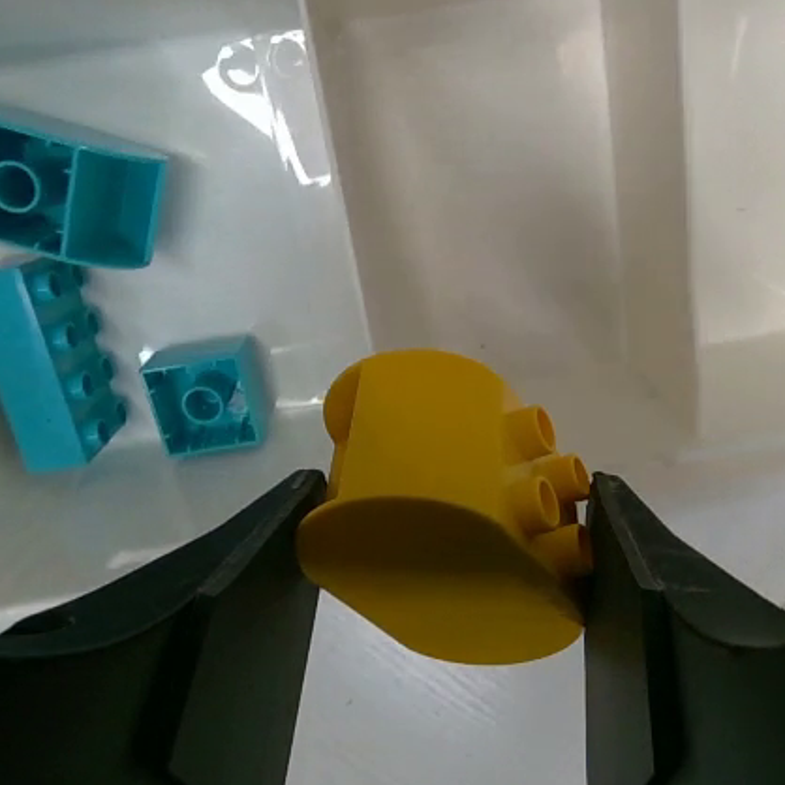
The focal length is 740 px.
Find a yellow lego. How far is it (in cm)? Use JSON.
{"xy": [447, 534], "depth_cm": 11.5}
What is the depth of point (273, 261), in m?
0.241
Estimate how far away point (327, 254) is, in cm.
24.2
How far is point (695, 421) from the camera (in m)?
0.219
